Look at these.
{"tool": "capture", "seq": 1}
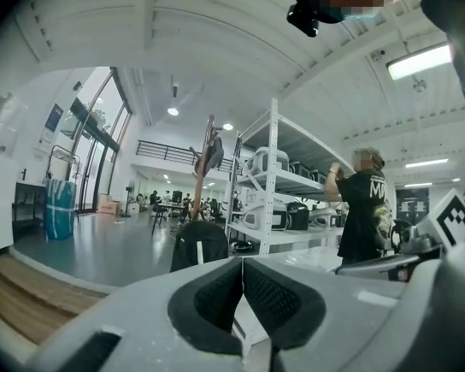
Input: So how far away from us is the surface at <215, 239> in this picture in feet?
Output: The surface at <215, 239> sits about 2.0 ft away.
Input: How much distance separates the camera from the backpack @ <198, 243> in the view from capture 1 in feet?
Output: Depth: 2.0 ft.
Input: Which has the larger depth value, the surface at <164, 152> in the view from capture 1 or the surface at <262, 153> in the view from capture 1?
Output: That would be the surface at <164, 152> in the view from capture 1.
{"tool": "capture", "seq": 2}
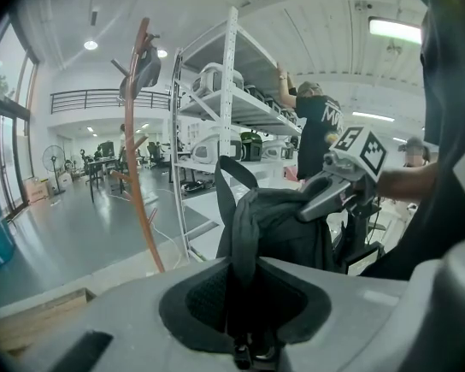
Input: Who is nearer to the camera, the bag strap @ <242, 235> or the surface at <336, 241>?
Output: The closer one is the bag strap @ <242, 235>.
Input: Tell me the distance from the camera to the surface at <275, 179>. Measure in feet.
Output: 8.2 ft from the camera.
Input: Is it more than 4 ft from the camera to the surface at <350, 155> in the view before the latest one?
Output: yep
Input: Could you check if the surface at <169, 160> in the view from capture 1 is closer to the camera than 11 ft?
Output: nope
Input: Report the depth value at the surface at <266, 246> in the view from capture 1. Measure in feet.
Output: I'd say 2.3 ft.
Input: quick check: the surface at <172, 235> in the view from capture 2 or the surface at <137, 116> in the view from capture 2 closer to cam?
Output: The surface at <172, 235> in the view from capture 2 is nearer.
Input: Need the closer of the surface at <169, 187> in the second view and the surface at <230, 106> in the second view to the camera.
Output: The surface at <230, 106> in the second view, I think.
